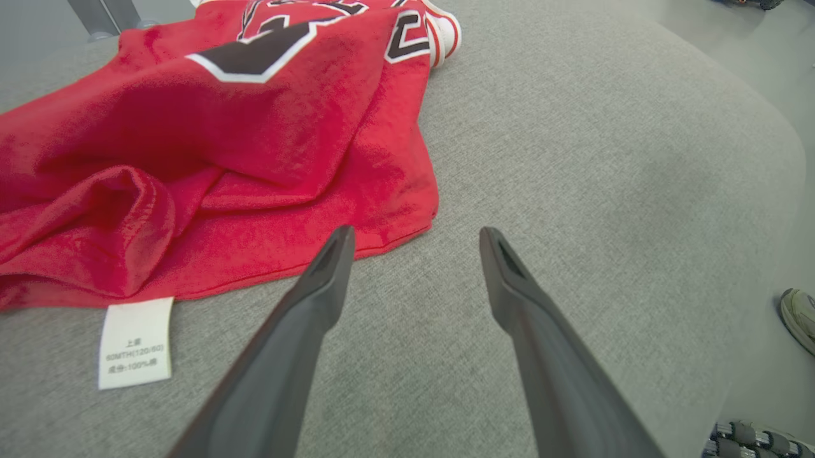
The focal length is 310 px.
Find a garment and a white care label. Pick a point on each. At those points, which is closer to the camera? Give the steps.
Garment: at (191, 166), depth ≈ 13.6 cm
White care label: at (134, 347), depth ≈ 11.6 cm
Compare the depths: 11.6 < 13.6
Closer: white care label
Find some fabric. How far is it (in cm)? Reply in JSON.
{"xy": [595, 156], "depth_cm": 22.4}
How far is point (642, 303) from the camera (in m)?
0.174
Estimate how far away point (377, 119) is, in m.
0.148
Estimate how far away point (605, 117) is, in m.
0.252
